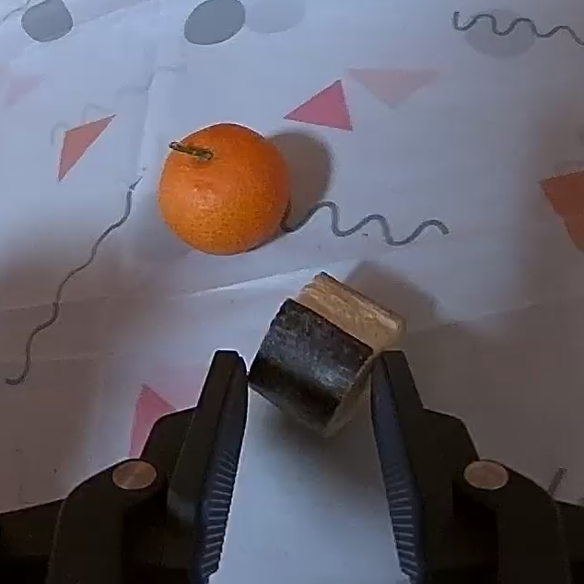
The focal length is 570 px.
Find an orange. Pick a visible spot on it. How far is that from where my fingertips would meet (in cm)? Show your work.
Where the fingertips would meet: pixel (312, 369), depth: about 12.9 cm
Orange: pixel (225, 181), depth: about 15.5 cm
Ahead = object depth - fingertip depth = 15.5 - 12.9 = 2.6 cm
Right of the fingertips: about -2.4 cm
Down from the fingertips: about -4.5 cm
Distance = sqrt(ahead^2 + right^2 + down^2) = sqrt(2.6^2 + (-2.4)^2 + (-4.5)^2) = 5.7 cm
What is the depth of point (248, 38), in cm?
24.3
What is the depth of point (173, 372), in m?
0.152
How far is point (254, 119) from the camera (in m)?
0.211
